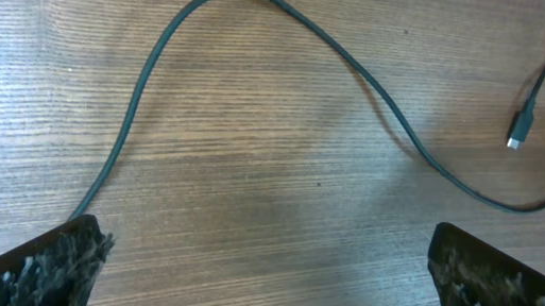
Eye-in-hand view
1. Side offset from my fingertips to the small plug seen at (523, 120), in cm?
right 20.4
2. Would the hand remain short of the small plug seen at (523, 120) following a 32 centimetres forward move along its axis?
no
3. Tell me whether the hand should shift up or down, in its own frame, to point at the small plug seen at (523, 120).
down
